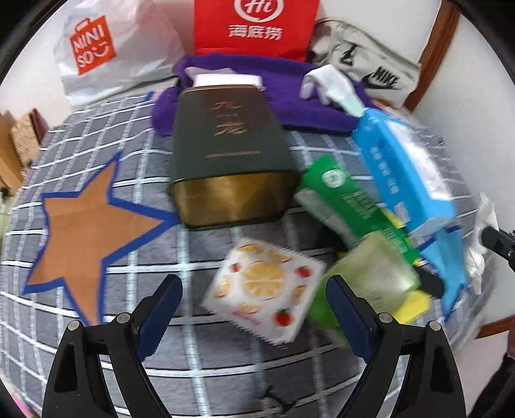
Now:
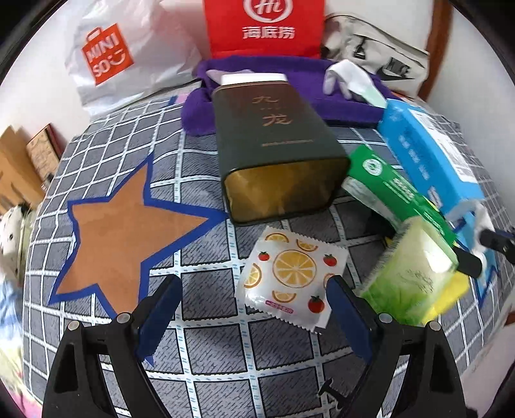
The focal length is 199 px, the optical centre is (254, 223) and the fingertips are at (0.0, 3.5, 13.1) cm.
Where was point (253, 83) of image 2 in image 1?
[219, 87]
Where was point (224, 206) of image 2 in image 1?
[177, 211]
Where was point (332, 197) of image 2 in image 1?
[285, 207]
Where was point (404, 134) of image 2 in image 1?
[377, 146]
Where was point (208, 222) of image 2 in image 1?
[162, 225]
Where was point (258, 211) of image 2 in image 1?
[208, 217]
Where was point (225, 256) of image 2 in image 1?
[174, 259]
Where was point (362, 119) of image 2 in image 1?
[335, 127]
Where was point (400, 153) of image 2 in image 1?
[371, 164]
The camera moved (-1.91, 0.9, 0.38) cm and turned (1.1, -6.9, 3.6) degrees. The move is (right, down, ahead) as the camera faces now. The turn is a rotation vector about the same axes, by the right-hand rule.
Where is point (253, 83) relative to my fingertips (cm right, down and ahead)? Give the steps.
Same point in image 1: (219, 87)
Lens distortion: too large to triangulate
Depth by eye ≈ 15.1 cm
Right of the camera ≈ 0.0 cm
Down from the camera ≈ -13.0 cm
Offset = (right, down, depth) − fingertips = (0.0, -13.0, 15.1) − (0.0, 3.5, 13.1) = (0.0, -16.5, 2.0) cm
Is that point where the fingertips would close? no
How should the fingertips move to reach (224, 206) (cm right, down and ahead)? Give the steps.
Same point in image 1: (177, 211)
Lens distortion: too large to triangulate
Depth by eye ≈ 15.6 cm
Right of the camera = (x − centre x) × depth ÷ focal length = (224 − 254) × 15.6 ÷ 199 = -2.4 cm
Down from the camera = (y − centre y) × depth ÷ focal length = (206 − 223) × 15.6 ÷ 199 = -1.3 cm
Offset = (right, down, depth) − fingertips = (-2.4, -1.3, 15.6) − (0.0, 3.5, 13.1) = (-2.4, -4.8, 2.5) cm
Is that point where the fingertips would close? no
